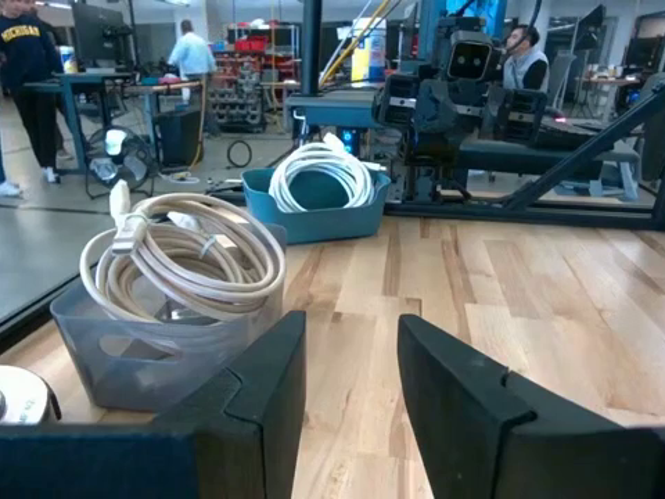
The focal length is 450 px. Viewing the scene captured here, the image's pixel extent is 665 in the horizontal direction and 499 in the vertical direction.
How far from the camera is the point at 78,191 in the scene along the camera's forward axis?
3164 millimetres

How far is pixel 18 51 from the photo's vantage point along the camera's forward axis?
2.861 m

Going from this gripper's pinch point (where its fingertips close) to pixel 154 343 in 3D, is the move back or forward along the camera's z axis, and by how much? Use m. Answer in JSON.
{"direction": "forward", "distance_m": 0.192}

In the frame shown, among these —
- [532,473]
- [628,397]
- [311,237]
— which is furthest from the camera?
[311,237]

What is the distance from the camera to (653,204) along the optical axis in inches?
27.75

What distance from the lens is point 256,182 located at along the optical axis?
688 mm

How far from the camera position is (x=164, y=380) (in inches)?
12.44

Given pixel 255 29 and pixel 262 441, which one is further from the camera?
pixel 255 29

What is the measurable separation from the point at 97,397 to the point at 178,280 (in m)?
0.119

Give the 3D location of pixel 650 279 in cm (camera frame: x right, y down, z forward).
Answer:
(37.2, 3.5, 53.8)

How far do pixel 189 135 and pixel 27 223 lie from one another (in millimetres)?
1342

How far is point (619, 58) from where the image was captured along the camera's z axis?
424.7cm

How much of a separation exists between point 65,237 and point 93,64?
164.5cm

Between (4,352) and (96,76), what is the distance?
3324mm

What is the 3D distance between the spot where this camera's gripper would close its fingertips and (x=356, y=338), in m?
0.313

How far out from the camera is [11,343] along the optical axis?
0.408 metres

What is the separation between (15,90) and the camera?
2.959 metres

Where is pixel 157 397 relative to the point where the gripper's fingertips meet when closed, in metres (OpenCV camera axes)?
(-0.133, 0.087, 0.209)

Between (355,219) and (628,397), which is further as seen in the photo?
(355,219)

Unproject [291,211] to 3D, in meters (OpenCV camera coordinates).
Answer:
(-0.056, -0.051, 0.607)

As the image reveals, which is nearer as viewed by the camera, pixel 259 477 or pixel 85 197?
pixel 259 477

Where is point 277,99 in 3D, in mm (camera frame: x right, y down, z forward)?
(-551, -1497, 4455)

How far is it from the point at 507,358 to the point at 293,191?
14.85 inches

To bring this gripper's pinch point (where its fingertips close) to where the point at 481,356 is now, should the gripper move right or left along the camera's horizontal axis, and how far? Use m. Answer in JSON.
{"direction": "right", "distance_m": 0.022}

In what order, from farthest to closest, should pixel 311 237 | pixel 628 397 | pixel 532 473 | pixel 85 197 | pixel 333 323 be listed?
pixel 85 197 > pixel 311 237 > pixel 333 323 > pixel 628 397 > pixel 532 473

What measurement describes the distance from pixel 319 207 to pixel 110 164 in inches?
122.10

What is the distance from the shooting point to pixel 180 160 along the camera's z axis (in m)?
3.467
